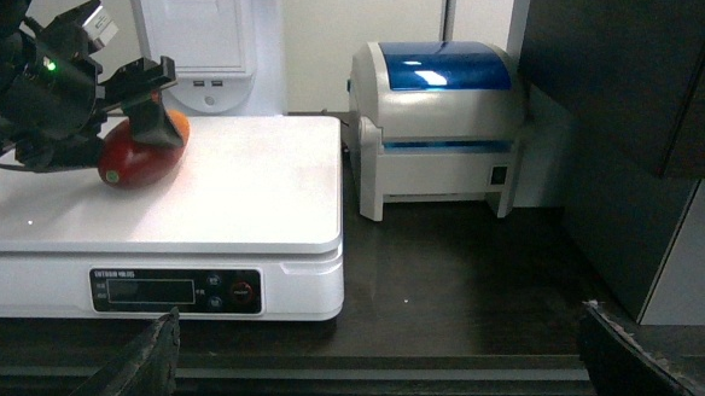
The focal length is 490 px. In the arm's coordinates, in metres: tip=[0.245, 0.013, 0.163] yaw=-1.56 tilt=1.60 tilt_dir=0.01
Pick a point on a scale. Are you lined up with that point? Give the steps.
Scale: at (46, 260)
Going straight down, the gripper lands: below the image
Offset right in the image ≈ -0.227 m
Offset up in the image ≈ 0.226 m
Image right, in the arm's axes = (cos(yaw), sin(yaw)) = (cos(-1.56), sin(-1.56)) = (0.011, -1.000)
Image up, in the arm's axes = (-sin(yaw), cos(yaw)) = (1.000, 0.011)
Move = offset right * image right + offset up * image up = -0.227 * (0.011, -1.000) + 0.226 * (1.000, 0.011) = (0.224, 0.229) m
New position = tip + move = (0.245, 0.013) + (0.224, 0.229) = (0.469, 0.242) m
Length of the move = sqrt(0.224^2 + 0.229^2) = 0.320 m
Lined up (within 0.02 m)? 0.320 >= 0.02, so no
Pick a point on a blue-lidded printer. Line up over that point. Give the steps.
Blue-lidded printer: at (437, 110)
Going straight down, the gripper lands: below the image
Offset right in the image ≈ 0.092 m
Offset up in the image ≈ 0.403 m
Image right, in the arm's axes = (cos(yaw), sin(yaw)) = (cos(-1.56), sin(-1.56)) = (0.011, -1.000)
Image up, in the arm's axes = (-sin(yaw), cos(yaw)) = (1.000, 0.011)
Move = offset right * image right + offset up * image up = 0.092 * (0.011, -1.000) + 0.403 * (1.000, 0.011) = (0.404, -0.088) m
New position = tip + move = (0.245, 0.013) + (0.404, -0.088) = (0.649, -0.075) m
Length of the move = sqrt(0.404^2 + (-0.088)^2) = 0.413 m
Lined up before moving (within 0.02 m)? 0.413 >= 0.02, so no
